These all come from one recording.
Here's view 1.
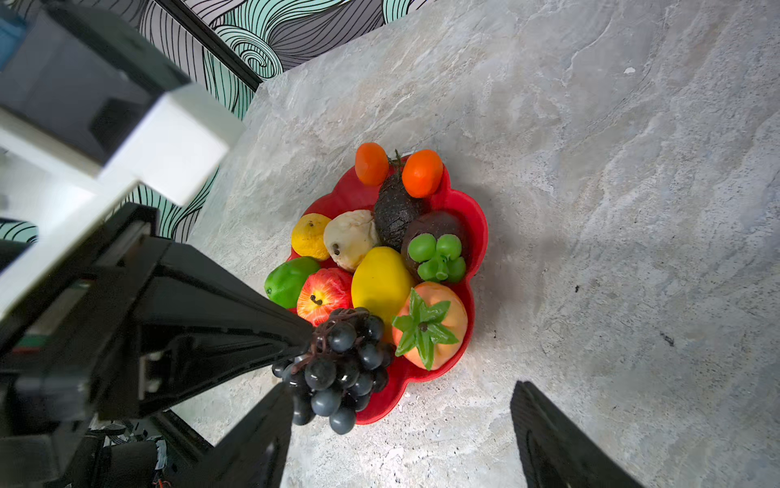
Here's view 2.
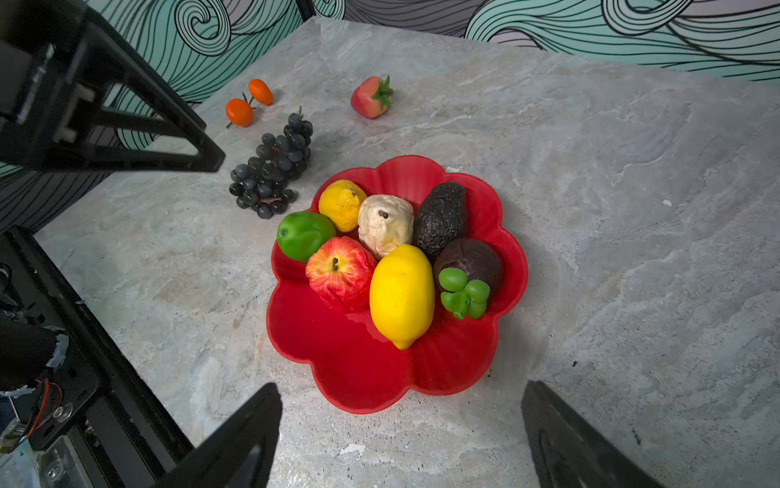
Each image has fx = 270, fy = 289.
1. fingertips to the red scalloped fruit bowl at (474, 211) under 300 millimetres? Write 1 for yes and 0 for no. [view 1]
1
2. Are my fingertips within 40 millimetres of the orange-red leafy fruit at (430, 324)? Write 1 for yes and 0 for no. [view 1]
0
